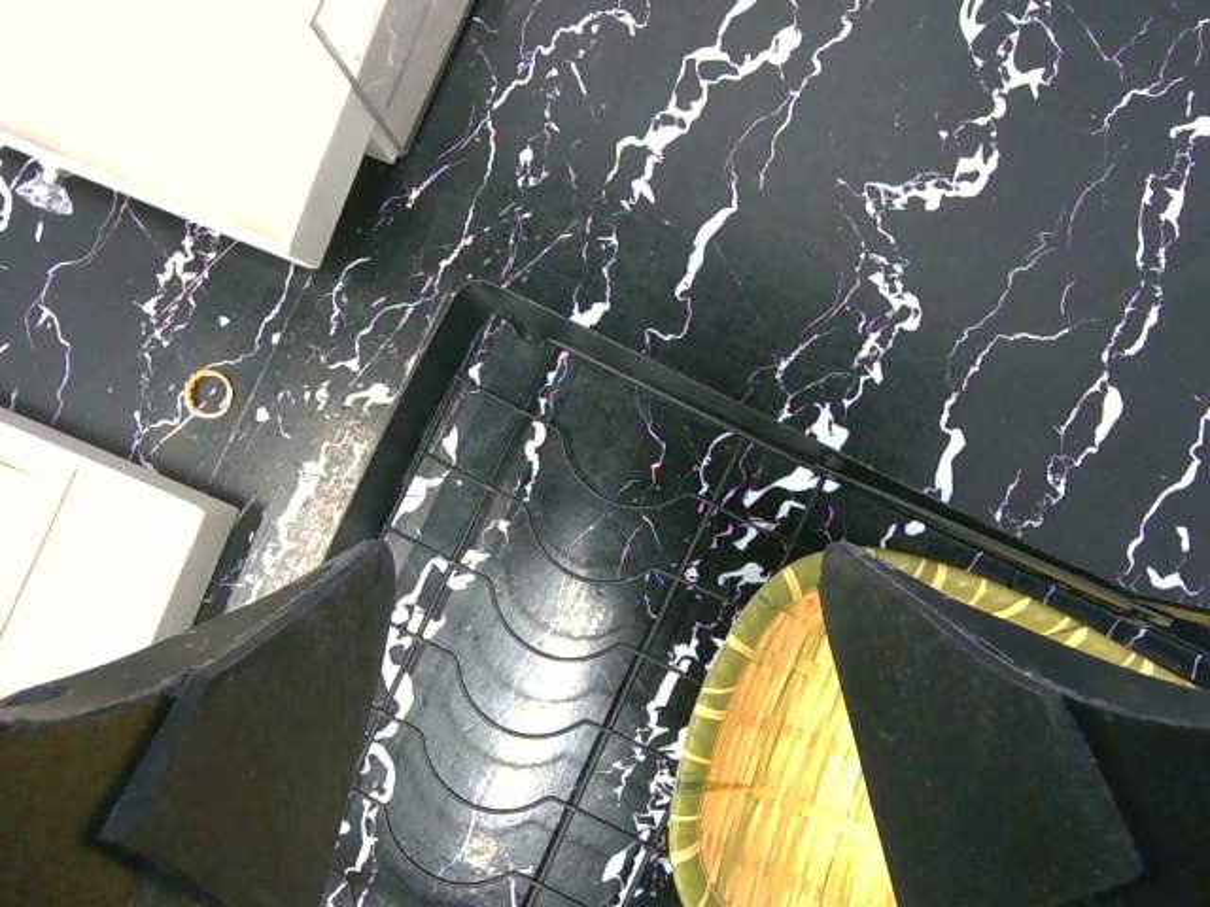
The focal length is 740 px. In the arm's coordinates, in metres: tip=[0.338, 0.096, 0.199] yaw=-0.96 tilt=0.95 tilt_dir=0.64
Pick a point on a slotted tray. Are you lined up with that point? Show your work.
Slotted tray: at (587, 511)
Going straight down, the gripper lands at: (622, 538)
Error right in the picture ≈ -0.016 m
Error up in the picture ≈ 0.012 m
Picture right, in the arm's axes = (cos(yaw), sin(yaw)) = (cos(-0.96), sin(-0.96)) = (0.574, -0.819)
Picture up, in the arm's axes = (-sin(yaw), cos(yaw)) = (0.819, 0.574)
Move = error right · picture right + error up · picture up = -0.016 · (0.574, -0.819) + 0.012 · (0.819, 0.574) = (0.001, 0.020) m
New position = tip + move = (0.338, 0.096) + (0.001, 0.020) = (0.339, 0.116) m
Distance to move = √(0.001² + 0.020²) = 0.02002 m
Lined up (within 0.02 m)? 0.02002 ≥ 0.02, so no
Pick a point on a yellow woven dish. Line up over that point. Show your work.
Yellow woven dish: at (770, 830)
Going straight down, the gripper lands at: (622, 538)
Error right in the picture ≈ 0.059 m
Error up in the picture ≈ -0.116 m
Picture right, in the arm's axes = (cos(yaw), sin(yaw)) = (cos(-0.96), sin(-0.96)) = (0.574, -0.819)
Picture up, in the arm's axes = (-sin(yaw), cos(yaw)) = (0.819, 0.574)
Move = error right · picture right + error up · picture up = 0.059 · (0.574, -0.819) + (-0.116) · (0.819, 0.574) = (-0.061, -0.115) m
New position = tip + move = (0.338, 0.096) + (-0.061, -0.115) = (0.277, -0.019) m
Distance to move = √((-0.061)² + (-0.115)²) = 0.130 m
Lined up to begin with (within 0.02 m)? 0.130 ≥ 0.02, so no
